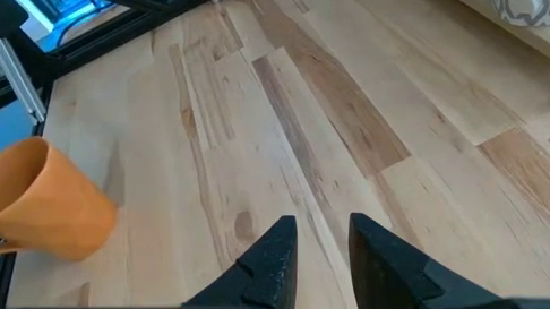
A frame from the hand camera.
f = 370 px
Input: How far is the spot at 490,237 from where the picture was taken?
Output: 9.4 in
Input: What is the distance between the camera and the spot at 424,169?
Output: 11.3 in
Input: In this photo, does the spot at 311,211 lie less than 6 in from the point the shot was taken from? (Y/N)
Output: N
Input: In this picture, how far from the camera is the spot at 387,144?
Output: 12.4 in
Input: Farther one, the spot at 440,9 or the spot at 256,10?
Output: The spot at 256,10
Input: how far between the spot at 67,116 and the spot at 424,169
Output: 19.7 in
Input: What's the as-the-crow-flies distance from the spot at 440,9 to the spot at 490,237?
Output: 10.7 in
